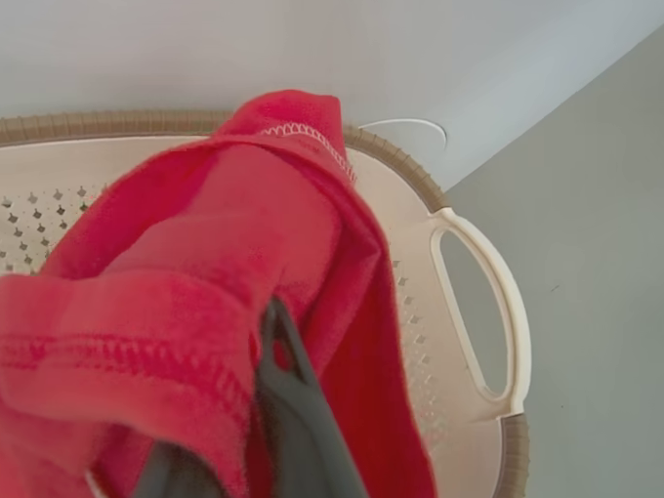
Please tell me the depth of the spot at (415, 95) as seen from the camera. It's 27.0 cm away.
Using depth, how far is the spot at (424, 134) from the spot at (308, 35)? The distance is about 11.1 cm.
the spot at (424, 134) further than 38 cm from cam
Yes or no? No
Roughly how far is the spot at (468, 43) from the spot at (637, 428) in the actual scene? Roughly 46.2 cm.
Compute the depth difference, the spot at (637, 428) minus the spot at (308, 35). By about 29.3 cm.
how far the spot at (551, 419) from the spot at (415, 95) 35.5 cm or so.
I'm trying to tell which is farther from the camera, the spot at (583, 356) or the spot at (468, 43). The spot at (583, 356), I'd say.
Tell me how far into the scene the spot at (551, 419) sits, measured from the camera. 47.2 cm or so.
